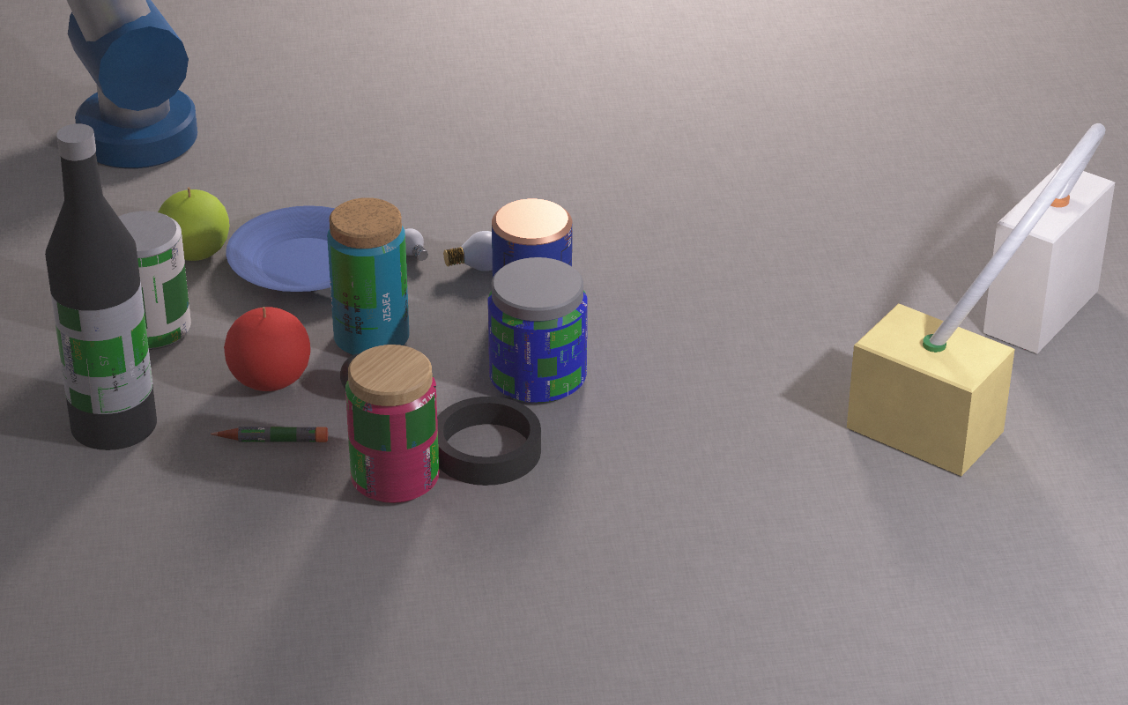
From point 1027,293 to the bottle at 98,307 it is 2.7 feet.
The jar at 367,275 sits 7.3 feet from the camera.
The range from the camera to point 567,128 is 8.6 feet.
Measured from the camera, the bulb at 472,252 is 7.8 feet away.
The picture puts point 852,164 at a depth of 8.4 feet.
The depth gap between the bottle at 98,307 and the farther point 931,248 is 1.1 feet.
